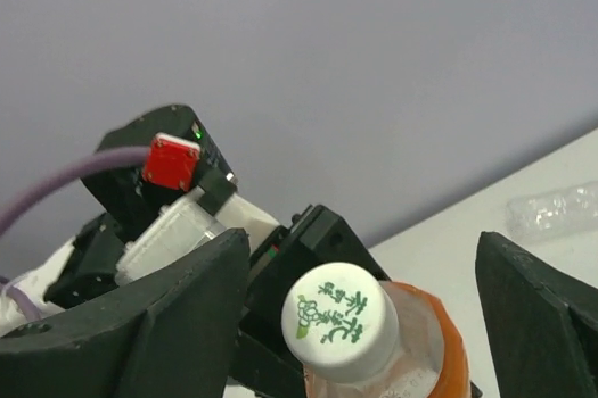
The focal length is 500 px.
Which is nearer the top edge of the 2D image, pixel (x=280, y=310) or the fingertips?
the fingertips

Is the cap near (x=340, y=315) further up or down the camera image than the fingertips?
down

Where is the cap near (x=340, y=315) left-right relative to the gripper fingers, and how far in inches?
left 0.3

